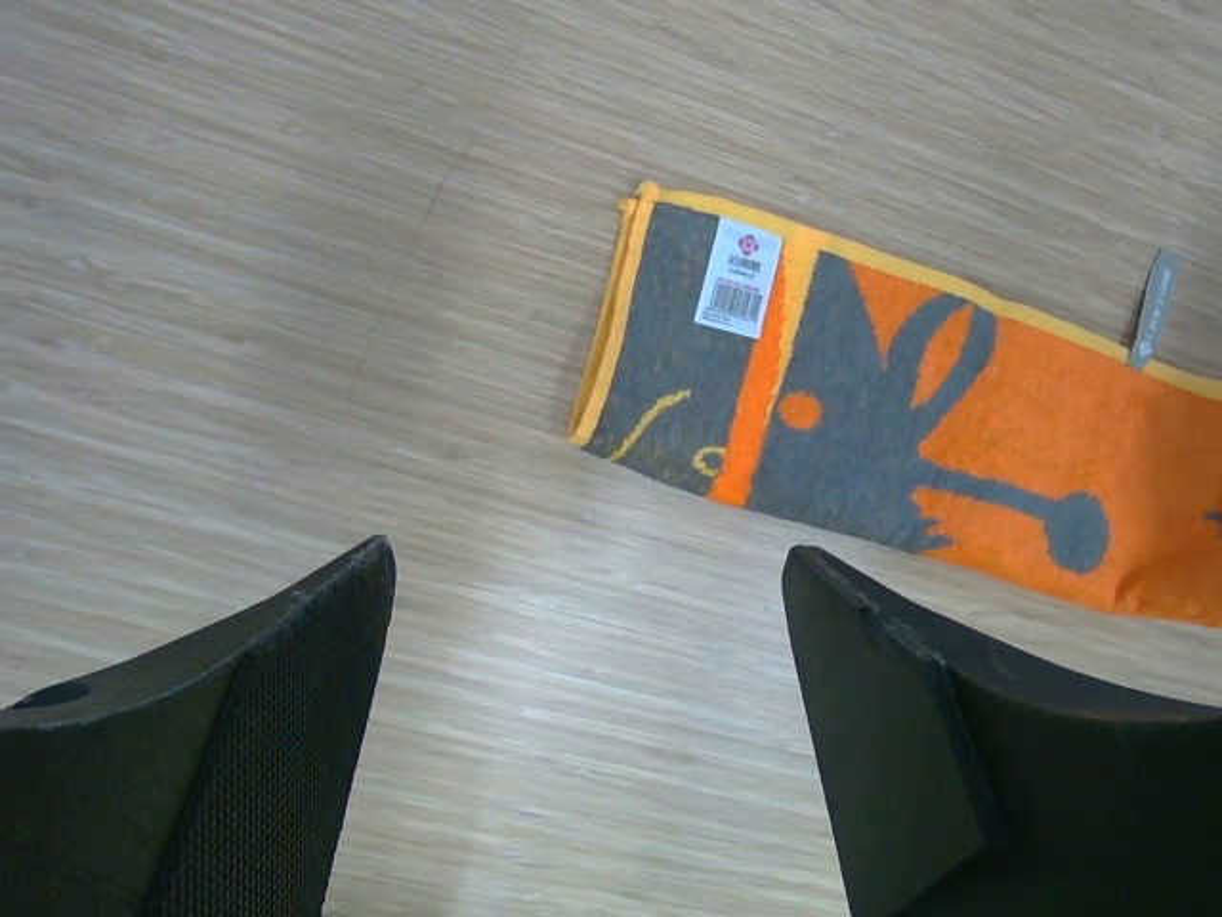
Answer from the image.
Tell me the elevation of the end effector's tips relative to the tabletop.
7.3 inches.

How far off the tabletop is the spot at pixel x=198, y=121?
0.0 inches.

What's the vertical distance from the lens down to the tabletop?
13.0 inches.

